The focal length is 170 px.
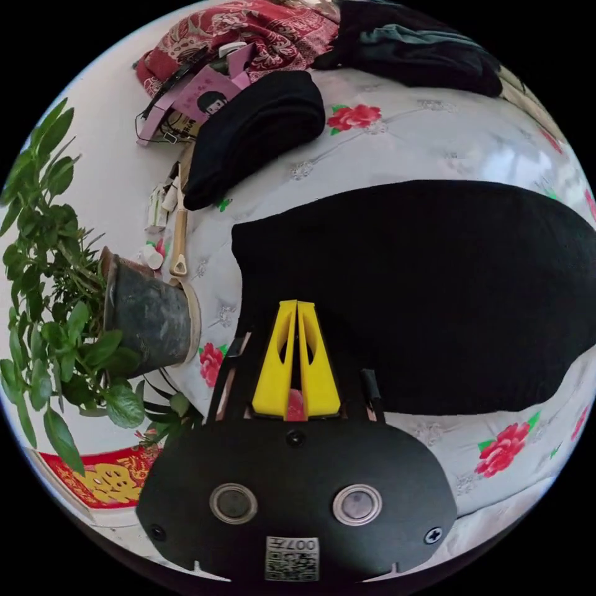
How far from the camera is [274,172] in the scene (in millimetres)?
219

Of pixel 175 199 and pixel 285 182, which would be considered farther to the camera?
pixel 175 199

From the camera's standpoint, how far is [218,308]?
0.27 meters

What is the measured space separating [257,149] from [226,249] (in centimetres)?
16.2

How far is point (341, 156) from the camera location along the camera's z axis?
6.61 inches

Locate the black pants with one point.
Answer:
[422, 292]

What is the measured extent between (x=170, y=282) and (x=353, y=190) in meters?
0.39

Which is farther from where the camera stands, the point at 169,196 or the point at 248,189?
the point at 169,196

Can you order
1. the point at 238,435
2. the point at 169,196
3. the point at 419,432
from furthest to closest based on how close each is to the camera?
the point at 169,196 → the point at 419,432 → the point at 238,435

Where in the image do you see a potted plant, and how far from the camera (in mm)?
(149,316), 197 mm

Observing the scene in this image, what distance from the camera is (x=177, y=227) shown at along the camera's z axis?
0.32 m

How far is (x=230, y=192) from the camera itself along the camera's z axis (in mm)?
273

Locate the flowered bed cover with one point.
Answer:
(434, 136)

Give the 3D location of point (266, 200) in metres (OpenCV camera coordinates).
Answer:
(-0.049, -0.148, 0.224)

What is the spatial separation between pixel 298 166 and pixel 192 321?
0.30m

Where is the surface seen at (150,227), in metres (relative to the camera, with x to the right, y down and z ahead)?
(-0.517, -0.262, 0.437)

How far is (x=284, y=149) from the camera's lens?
195mm

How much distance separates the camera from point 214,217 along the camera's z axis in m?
0.29

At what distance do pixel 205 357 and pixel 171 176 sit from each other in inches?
25.07

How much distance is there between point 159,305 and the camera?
22.0 centimetres
